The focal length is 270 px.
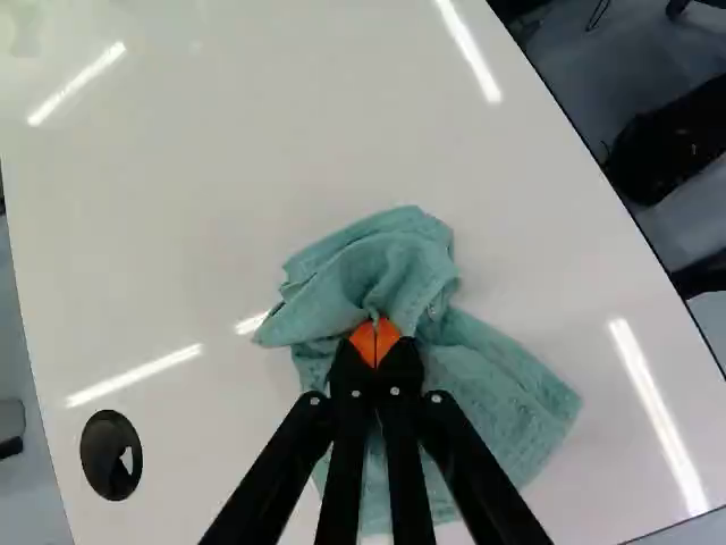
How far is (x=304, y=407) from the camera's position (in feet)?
0.395

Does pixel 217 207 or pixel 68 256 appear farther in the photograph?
pixel 68 256

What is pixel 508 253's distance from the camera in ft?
0.654

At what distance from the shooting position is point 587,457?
17.6cm

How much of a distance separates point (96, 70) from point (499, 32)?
444 millimetres

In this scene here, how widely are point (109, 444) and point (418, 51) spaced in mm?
460

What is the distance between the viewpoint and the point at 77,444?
258 mm

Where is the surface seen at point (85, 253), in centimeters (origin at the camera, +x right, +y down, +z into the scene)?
(-30.5, -3.1, 27.9)

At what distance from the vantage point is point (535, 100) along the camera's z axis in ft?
0.681

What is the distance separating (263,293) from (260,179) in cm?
10.4

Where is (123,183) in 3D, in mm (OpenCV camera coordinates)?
(-263, -104, 278)

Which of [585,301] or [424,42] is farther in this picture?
[424,42]

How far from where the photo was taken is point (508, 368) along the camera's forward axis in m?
0.174

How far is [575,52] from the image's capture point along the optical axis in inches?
36.63

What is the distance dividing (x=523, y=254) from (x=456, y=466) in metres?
0.152

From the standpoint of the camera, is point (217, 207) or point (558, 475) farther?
point (217, 207)

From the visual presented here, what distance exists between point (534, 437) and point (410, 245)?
0.141 meters

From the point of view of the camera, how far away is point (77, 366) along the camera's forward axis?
0.266 metres

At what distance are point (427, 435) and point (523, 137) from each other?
218 mm

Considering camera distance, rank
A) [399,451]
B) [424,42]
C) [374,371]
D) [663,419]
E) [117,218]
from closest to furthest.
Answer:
[399,451], [374,371], [663,419], [424,42], [117,218]

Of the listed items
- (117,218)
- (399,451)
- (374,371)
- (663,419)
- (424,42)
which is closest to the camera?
(399,451)

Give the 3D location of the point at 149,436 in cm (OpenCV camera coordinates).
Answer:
(-20.8, 14.2, 24.6)

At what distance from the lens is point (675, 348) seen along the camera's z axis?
0.568 ft
